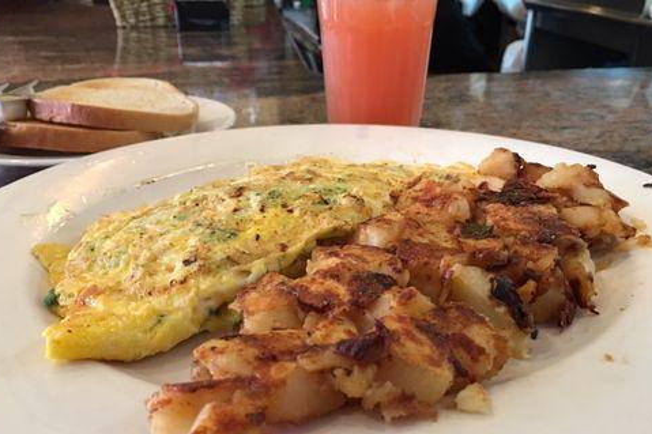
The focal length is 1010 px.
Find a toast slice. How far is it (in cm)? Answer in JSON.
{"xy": [117, 105], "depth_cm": 60.8}
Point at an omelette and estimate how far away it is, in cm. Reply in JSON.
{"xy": [199, 253], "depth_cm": 38.6}
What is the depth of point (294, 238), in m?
0.400
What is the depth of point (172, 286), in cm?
37.4
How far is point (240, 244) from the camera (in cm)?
39.4
